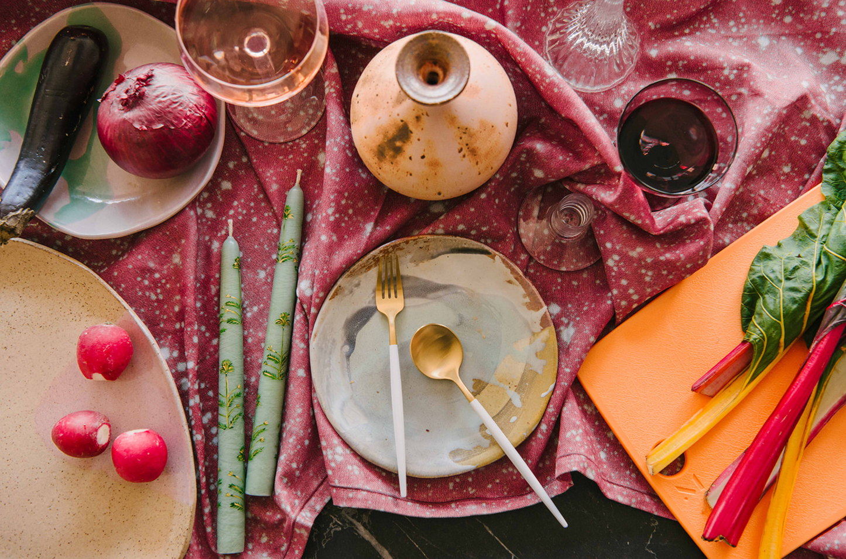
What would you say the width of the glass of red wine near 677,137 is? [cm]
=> approximately 9.3 centimetres
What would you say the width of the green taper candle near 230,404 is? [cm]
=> approximately 2.0 centimetres
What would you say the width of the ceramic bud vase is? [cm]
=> approximately 11.3 centimetres
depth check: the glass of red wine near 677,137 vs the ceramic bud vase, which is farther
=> the glass of red wine
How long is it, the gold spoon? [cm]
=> approximately 19.8 centimetres
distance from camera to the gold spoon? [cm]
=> approximately 49.3 centimetres
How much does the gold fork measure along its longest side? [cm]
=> approximately 19.3 centimetres
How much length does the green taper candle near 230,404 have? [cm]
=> approximately 26.8 centimetres
